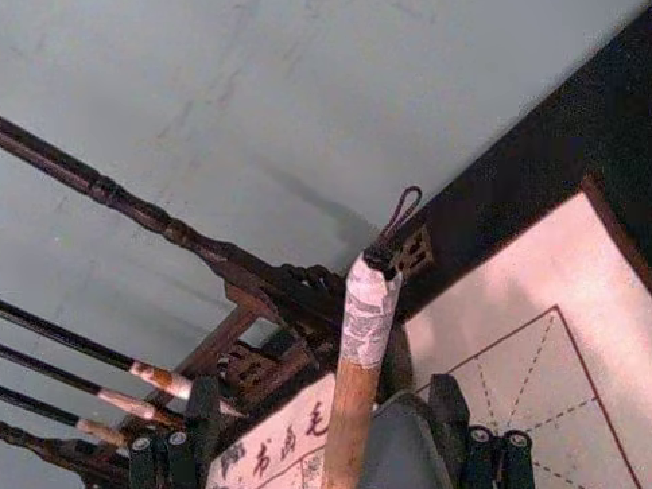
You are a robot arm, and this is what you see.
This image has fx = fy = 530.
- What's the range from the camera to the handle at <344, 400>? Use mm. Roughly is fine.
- 168 mm
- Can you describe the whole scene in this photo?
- A gripper's dark jaws are at the bottom of the view, with an upright light-brown stick that has a whitish patterned band and a dark cord loop at its tip. To the left is a dark carved rack with several brushes, and to the right is a pale sheet with a printed square and dashed guide lines. A plain greyish surface fills much of the background.
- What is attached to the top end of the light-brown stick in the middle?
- A dark cord loop
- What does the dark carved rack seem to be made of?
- Wood
